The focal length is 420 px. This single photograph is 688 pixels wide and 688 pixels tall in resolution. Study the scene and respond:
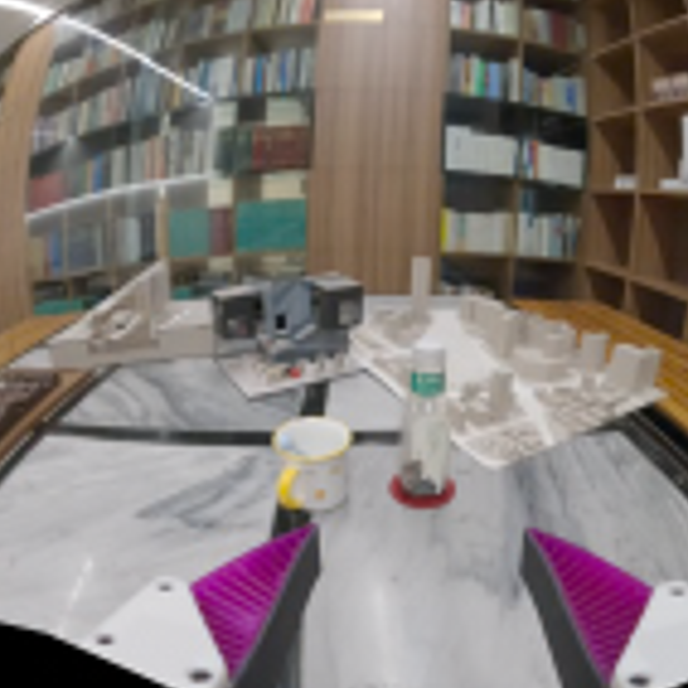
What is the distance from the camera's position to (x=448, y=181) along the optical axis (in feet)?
8.263

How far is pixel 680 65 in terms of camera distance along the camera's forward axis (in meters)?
1.407

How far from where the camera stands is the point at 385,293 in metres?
2.486

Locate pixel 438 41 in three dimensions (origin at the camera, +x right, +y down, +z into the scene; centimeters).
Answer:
(45.9, -183.3, 200.9)

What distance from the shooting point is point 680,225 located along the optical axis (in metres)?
1.791

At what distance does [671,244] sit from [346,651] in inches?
99.69

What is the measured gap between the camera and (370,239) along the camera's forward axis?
2.403 metres

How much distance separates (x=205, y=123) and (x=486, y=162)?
172.0 cm

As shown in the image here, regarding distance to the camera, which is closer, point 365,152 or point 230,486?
point 230,486

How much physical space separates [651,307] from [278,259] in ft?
7.957

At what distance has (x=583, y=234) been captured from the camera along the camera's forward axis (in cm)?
236.7

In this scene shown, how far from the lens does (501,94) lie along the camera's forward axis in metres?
2.114

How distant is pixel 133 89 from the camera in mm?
2135

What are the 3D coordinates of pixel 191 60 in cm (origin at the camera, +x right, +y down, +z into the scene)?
(-107.5, -180.0, 210.0)

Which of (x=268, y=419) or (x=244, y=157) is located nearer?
(x=268, y=419)

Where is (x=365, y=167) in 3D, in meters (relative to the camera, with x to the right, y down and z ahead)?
(0.091, -1.011, 2.279)

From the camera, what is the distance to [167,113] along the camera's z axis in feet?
7.225

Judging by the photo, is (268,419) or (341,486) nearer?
(341,486)

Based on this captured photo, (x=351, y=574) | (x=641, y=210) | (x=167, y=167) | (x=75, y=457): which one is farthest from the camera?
(x=167, y=167)

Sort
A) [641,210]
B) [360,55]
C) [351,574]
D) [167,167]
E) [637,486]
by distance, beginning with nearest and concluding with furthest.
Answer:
[351,574] < [637,486] < [641,210] < [360,55] < [167,167]

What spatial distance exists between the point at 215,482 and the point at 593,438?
2.070 feet

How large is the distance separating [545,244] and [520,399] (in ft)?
6.576

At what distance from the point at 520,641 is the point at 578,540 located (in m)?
0.176
